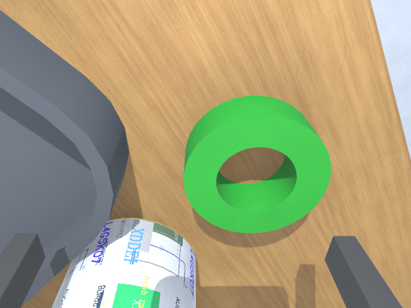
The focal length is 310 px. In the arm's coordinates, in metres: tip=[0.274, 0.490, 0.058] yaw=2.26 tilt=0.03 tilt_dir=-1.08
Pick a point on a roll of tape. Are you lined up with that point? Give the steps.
Roll of tape: at (270, 194)
Spot straight below the gripper: (188, 181)
Gap right in the image: about 0.037 m
Gap up in the image: about 0.002 m
Image right, in the arm's axes = (cos(yaw), sin(yaw)) = (cos(2.26), sin(2.26)) = (-0.636, 0.772)
Image up, in the arm's axes = (-sin(yaw), cos(yaw)) = (-0.772, -0.636)
Move = gap right * image right + gap up * image up = 0.037 * (-0.636, 0.772) + 0.002 * (-0.772, -0.636) = (-0.025, 0.027) m
Goal = tip + move = (0.274, 0.490) + (-0.025, 0.027) = (0.249, 0.517) m
Distance to move = sqrt((-0.025)^2 + 0.027^2) = 0.037 m
Lined up (within 0.02 m)? 0.037 >= 0.02, so no
